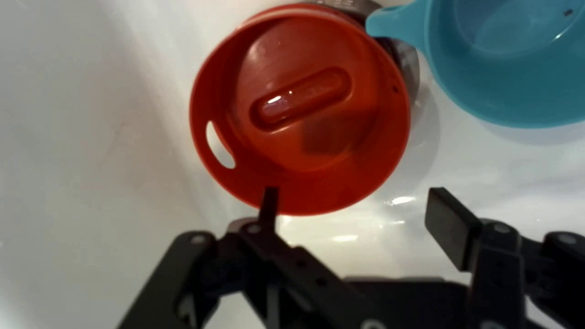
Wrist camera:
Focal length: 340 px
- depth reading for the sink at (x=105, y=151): 20.4 cm.
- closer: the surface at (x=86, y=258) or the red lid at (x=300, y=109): The surface at (x=86, y=258).
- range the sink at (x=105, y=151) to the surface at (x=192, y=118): 6.3 cm.
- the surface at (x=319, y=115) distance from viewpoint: 23.4 cm.
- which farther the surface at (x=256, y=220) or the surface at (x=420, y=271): The surface at (x=420, y=271).
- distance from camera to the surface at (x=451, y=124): 22.3 cm.
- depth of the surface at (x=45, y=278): 16.9 cm.
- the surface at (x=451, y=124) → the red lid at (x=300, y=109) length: 10.1 cm.
